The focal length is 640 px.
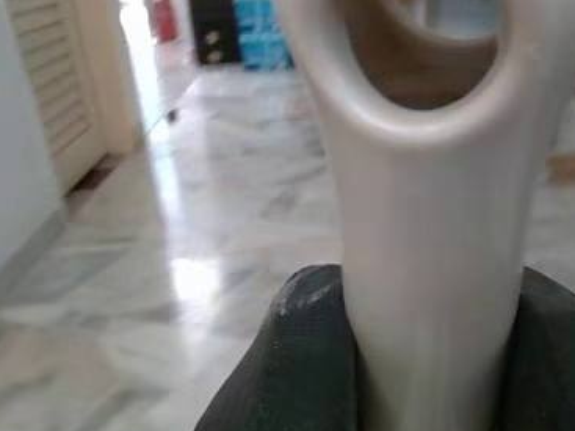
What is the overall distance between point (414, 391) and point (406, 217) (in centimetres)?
2.4

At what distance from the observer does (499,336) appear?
72 mm

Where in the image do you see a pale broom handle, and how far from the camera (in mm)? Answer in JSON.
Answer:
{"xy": [425, 185], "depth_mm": 59}

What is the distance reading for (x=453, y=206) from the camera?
0.197ft

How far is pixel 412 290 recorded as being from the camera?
66 millimetres

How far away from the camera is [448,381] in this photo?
7.2 cm

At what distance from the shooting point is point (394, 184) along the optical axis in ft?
0.200

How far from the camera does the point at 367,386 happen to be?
77 mm

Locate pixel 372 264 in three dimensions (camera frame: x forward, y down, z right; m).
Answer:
(0.067, 0.005, 0.009)

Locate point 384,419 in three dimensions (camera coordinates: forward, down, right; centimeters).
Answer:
(7.7, 2.5, 1.2)

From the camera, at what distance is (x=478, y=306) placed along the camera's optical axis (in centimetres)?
6.6

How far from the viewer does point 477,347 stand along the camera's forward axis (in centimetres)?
7.0
